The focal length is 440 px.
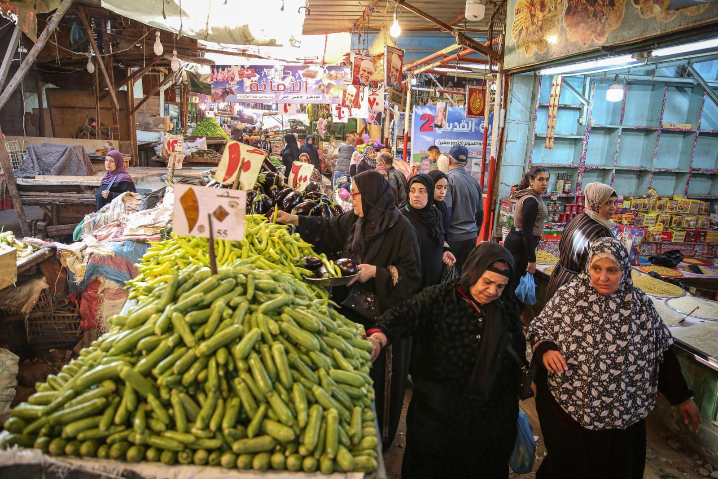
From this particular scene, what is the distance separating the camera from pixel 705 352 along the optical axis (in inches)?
148

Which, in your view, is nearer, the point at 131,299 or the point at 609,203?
the point at 131,299

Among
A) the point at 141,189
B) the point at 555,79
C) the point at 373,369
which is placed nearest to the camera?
the point at 373,369

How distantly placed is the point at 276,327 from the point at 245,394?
28cm

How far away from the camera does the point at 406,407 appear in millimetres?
4391

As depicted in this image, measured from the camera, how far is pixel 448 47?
7496 mm

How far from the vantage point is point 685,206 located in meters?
7.93

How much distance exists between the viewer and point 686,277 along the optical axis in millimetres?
5977

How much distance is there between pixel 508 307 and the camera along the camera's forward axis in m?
2.54

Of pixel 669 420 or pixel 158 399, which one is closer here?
pixel 158 399

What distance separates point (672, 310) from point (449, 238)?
8.83ft

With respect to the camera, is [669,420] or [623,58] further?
[623,58]

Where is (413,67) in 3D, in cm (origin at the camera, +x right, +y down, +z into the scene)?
(123, -390, 985)

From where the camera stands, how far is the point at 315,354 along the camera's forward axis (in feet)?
5.69

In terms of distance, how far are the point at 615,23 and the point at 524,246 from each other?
2597 mm

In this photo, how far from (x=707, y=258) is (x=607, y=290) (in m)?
6.86

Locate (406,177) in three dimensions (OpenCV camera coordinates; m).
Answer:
(0.92, -1.20, 8.38)

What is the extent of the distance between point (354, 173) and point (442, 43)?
5003 millimetres

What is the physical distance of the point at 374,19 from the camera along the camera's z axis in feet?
33.7

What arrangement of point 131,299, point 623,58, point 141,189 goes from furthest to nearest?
point 141,189, point 623,58, point 131,299

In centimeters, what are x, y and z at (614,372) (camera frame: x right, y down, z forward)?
(147, 77, 251)

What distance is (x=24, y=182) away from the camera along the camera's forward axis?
8.02 metres

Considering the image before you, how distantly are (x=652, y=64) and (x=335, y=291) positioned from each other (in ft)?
17.7
